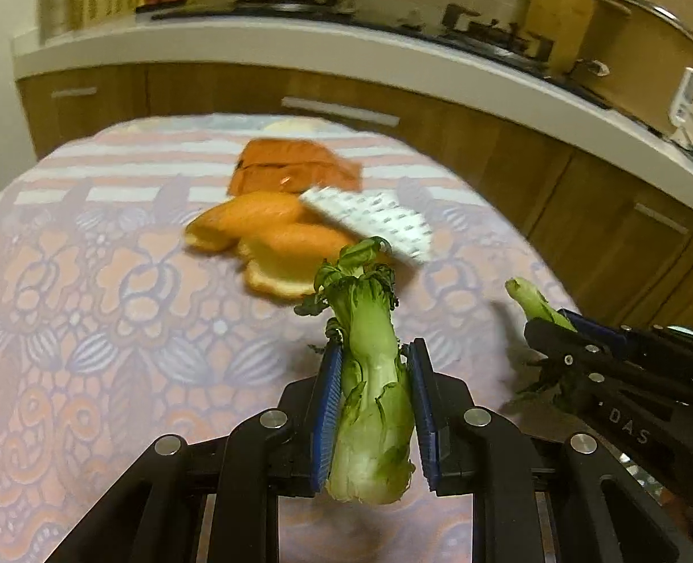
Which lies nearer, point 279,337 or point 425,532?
point 425,532

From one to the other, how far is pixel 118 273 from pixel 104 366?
0.07 metres

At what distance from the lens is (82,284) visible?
0.18 meters

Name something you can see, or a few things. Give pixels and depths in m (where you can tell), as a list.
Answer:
- patterned bench (64, 322)
- thick bok choy stalk (372, 390): 0.103 m

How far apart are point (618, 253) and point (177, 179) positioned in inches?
23.88

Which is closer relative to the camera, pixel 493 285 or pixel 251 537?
pixel 251 537

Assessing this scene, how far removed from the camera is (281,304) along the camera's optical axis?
0.667ft

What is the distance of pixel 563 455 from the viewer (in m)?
0.06

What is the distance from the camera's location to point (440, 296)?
0.22m

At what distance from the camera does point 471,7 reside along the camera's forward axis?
2.097 feet

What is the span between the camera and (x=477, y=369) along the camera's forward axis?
0.19 metres

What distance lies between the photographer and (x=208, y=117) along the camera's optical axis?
337 millimetres

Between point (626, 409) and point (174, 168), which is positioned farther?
point (174, 168)

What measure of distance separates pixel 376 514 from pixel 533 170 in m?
0.42

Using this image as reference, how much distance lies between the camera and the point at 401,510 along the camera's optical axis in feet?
0.45

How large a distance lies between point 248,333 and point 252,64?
33.8cm

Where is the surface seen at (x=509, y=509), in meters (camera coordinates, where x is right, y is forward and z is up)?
(0.028, 0.048, -0.042)

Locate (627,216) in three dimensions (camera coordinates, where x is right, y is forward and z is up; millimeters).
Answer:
(411, 387, 93)
